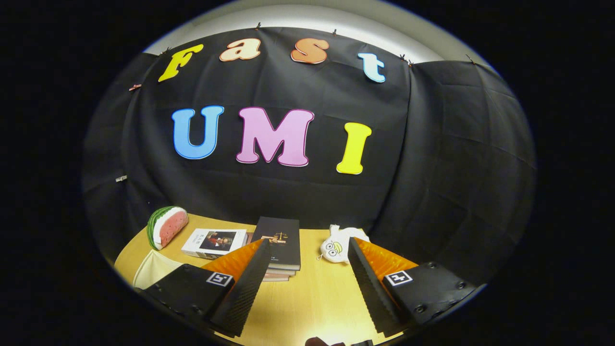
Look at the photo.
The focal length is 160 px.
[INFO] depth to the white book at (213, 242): 46.1 cm
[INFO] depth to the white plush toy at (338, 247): 51.9 cm
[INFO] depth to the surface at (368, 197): 90.4 cm
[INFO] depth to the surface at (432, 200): 69.6 cm
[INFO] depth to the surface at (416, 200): 79.4 cm
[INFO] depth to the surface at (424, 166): 75.5 cm
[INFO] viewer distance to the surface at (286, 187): 78.8 cm
